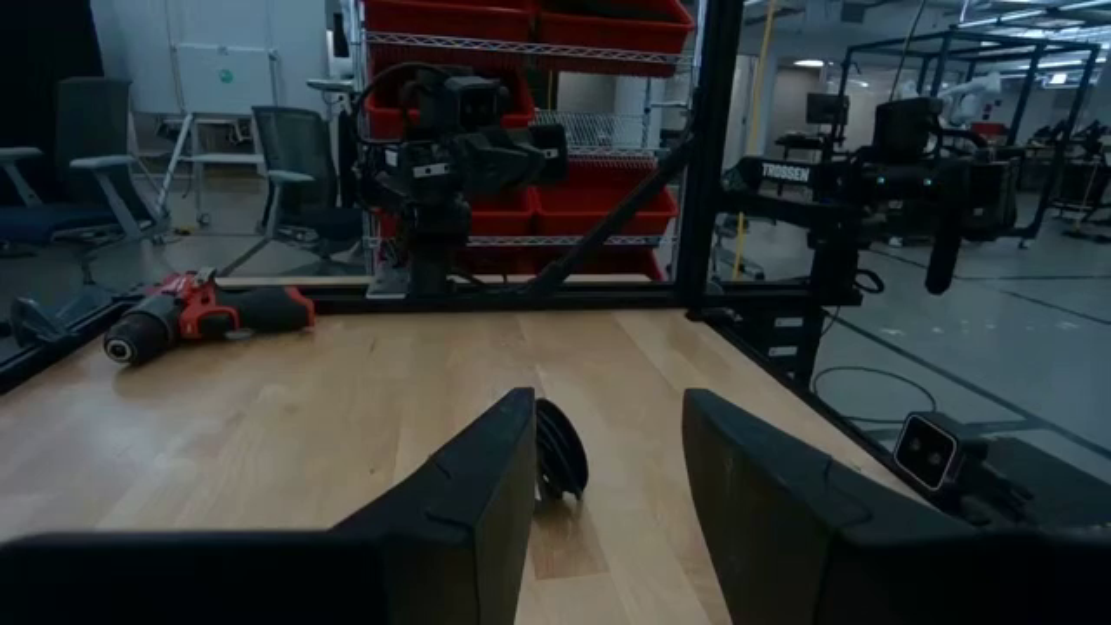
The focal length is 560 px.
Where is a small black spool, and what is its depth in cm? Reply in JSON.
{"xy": [561, 453], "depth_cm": 37.2}
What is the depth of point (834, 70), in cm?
464.3
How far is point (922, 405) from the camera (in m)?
2.184
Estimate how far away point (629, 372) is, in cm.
58.5
